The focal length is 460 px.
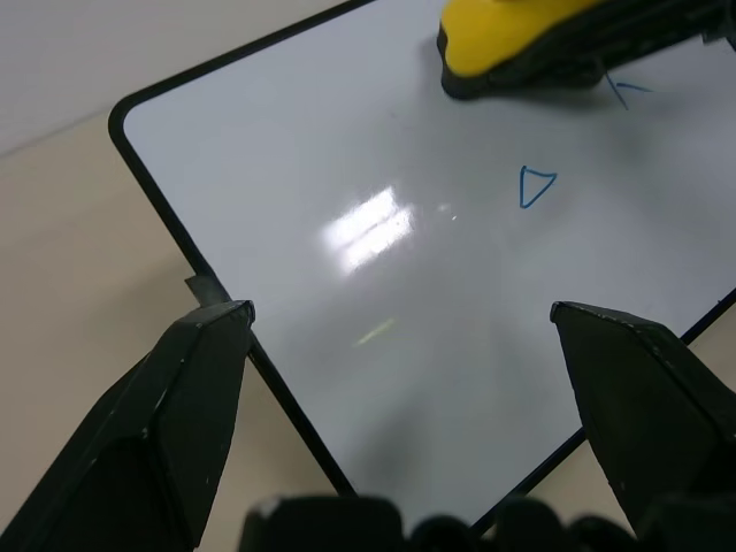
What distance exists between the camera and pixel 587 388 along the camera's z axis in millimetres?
91

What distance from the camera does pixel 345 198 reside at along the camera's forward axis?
0.16 meters

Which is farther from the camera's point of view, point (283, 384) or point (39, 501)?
point (283, 384)

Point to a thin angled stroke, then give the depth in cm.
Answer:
(621, 85), 19.3 cm

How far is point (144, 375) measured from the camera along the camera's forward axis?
67mm

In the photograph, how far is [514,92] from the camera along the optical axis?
18.3cm

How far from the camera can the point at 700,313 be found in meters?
0.18

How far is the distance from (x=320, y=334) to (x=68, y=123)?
0.23m

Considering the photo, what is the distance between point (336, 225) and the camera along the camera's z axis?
0.519ft

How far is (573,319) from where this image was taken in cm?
10.0

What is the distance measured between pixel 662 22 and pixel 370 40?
10.1cm

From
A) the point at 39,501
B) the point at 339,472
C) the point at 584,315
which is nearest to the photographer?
the point at 39,501

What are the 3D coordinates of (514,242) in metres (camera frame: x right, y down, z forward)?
(0.055, -0.014, 0.171)

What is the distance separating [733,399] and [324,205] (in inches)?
4.88

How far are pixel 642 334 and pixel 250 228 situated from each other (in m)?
0.12

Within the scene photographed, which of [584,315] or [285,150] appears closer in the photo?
[584,315]

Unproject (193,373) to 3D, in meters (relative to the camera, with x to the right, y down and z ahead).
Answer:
(-0.027, 0.015, 0.070)

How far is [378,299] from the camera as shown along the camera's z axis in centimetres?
15.6
